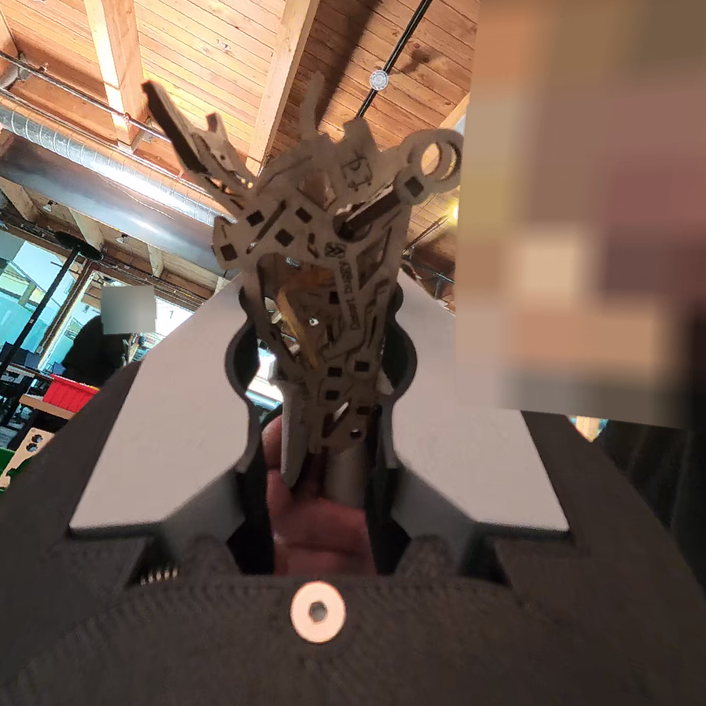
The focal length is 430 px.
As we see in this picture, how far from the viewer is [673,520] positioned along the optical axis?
0.970 ft

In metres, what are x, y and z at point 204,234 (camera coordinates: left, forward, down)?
(1.636, 4.451, -1.311)

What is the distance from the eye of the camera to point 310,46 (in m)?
2.754

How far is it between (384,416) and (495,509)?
23 mm

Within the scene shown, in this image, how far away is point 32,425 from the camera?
1637 millimetres

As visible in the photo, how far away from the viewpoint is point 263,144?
3.324 metres

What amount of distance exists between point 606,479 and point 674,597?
0.67 inches

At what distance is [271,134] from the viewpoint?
10.400 ft

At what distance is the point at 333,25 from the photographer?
8.424 ft

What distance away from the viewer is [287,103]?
3.294 meters

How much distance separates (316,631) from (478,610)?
0.063 feet

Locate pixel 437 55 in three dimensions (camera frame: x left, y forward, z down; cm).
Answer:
(-52.2, 259.7, -190.1)

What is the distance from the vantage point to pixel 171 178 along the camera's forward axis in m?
3.777

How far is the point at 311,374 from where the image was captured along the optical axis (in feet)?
0.406

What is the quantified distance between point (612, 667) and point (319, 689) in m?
0.031

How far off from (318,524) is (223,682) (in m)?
0.177

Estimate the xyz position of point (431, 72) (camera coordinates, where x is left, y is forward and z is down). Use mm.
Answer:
(-504, 2713, -1868)
